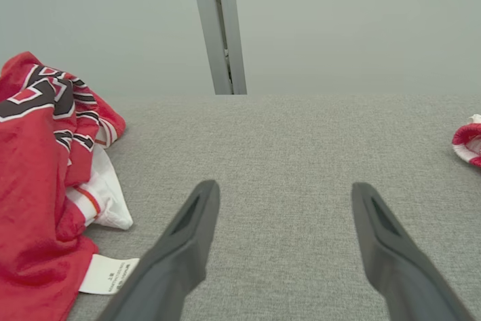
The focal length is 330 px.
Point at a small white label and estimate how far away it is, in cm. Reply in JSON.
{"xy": [108, 271], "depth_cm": 22.0}
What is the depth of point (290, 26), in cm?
69.7
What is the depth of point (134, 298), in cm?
6.7
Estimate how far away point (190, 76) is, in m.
0.78
